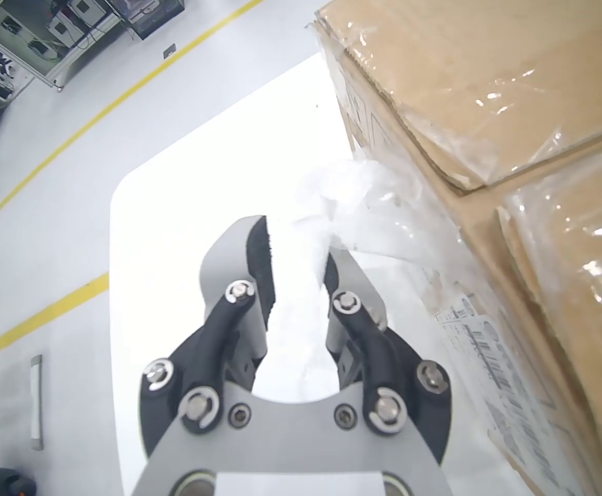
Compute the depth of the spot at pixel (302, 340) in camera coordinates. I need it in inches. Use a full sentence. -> The spot at pixel (302, 340) has a depth from the camera of 9.5 inches.
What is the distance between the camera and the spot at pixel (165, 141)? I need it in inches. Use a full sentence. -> The spot at pixel (165, 141) is at a depth of 57.3 inches.
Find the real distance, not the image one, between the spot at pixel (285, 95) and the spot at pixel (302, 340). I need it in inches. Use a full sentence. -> Between the spot at pixel (285, 95) and the spot at pixel (302, 340), the distance is 12.7 inches.
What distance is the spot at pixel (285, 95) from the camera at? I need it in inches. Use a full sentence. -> The range from the camera to the spot at pixel (285, 95) is 13.5 inches.
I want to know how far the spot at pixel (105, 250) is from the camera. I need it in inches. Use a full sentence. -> The camera depth at the spot at pixel (105, 250) is 53.7 inches.
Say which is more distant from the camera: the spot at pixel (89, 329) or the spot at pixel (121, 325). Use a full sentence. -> Measured from the camera, the farther of the spot at pixel (89, 329) and the spot at pixel (121, 325) is the spot at pixel (89, 329).
